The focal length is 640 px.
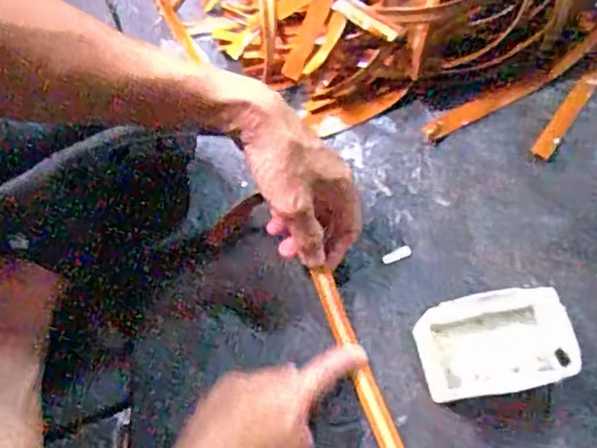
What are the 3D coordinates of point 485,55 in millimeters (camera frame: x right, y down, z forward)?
(158, -144, 557)

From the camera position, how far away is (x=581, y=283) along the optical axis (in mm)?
532

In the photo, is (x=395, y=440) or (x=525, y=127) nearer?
(x=395, y=440)

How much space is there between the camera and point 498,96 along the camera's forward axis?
1.888 ft

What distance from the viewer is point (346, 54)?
55.7 cm

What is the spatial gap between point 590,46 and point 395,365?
0.329 meters

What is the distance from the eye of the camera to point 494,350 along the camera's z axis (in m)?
0.493

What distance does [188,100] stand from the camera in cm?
41.0

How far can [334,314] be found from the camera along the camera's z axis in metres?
0.510

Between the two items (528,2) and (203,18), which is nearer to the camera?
(528,2)

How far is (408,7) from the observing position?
1.706 feet

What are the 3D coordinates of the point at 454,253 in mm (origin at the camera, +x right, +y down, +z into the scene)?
(128, 23, 547)

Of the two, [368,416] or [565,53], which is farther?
[565,53]

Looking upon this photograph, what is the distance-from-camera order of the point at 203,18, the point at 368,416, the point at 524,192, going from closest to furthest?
the point at 368,416, the point at 524,192, the point at 203,18

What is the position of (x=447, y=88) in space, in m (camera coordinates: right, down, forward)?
(0.128, -0.119, 0.567)

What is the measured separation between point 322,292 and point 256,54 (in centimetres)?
23.1

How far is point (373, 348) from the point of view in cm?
51.7

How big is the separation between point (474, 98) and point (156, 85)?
30.1 cm

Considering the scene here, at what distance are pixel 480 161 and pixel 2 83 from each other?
39.1 cm

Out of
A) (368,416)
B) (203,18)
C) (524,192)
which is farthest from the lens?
(203,18)

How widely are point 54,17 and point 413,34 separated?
0.959ft

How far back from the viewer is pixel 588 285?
1.742ft

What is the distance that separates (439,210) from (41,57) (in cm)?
34.5
